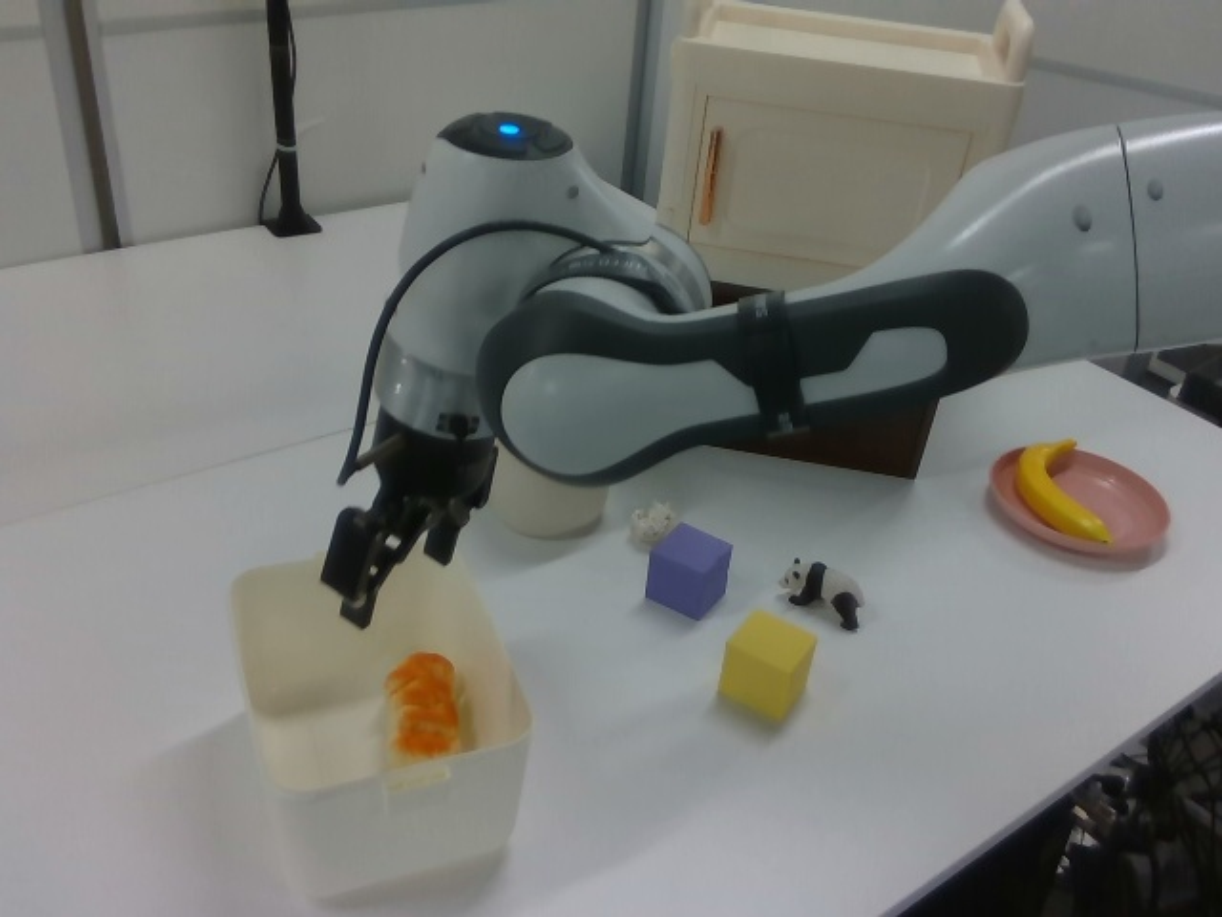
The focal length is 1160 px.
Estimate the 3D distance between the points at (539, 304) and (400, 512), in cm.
22.1
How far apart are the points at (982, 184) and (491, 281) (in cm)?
25.1
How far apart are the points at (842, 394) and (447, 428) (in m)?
0.25
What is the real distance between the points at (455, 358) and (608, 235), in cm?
11.0
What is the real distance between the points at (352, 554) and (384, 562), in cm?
3.4
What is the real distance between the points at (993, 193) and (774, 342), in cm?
12.3
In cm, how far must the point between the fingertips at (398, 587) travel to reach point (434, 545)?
4.4
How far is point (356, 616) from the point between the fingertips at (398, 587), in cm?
5.8
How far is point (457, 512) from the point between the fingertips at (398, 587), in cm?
7.4
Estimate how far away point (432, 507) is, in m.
0.76
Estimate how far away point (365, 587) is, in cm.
74.6
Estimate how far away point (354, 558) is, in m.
0.71
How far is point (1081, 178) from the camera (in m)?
0.52
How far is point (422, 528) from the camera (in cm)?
74.7
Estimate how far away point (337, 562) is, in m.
0.73
